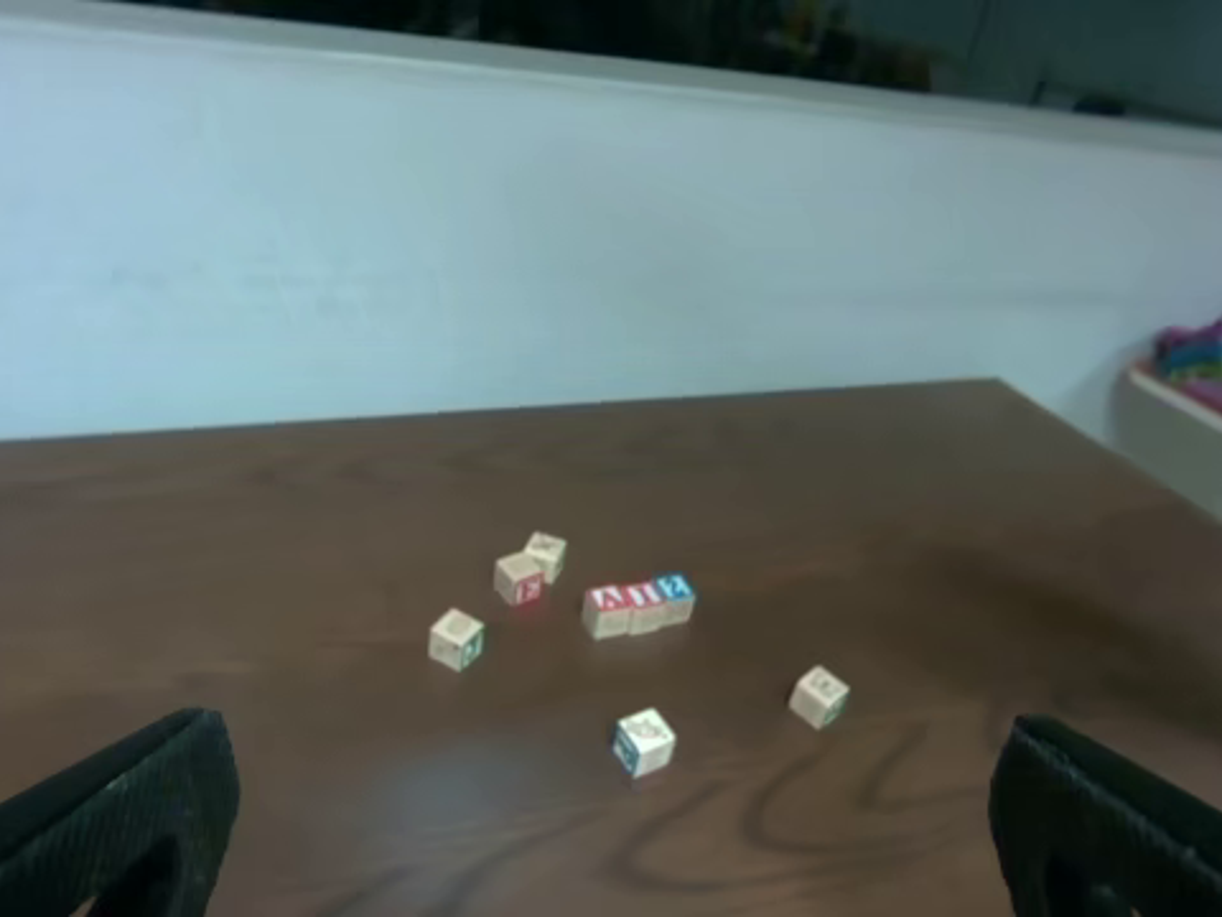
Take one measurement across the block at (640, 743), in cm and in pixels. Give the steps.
Actual size ≈ 4.2 cm
Edge pixels: (616, 756), (671, 728)
Size in pixels = sqrt((671 - 616)^2 + (756 - 728)^2) = 62 px
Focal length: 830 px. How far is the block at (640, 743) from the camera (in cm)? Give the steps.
Depth = focal length * actual size / size in pixels = 830 * 4.2 / 62 = 56.2 cm
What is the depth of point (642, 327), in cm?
102.7
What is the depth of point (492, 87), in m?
0.823
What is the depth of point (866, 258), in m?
1.094
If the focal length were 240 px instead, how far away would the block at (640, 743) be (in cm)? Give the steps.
Depth = focal length * actual size / size in pixels = 240 * 4.2 / 62 = 16.3 cm
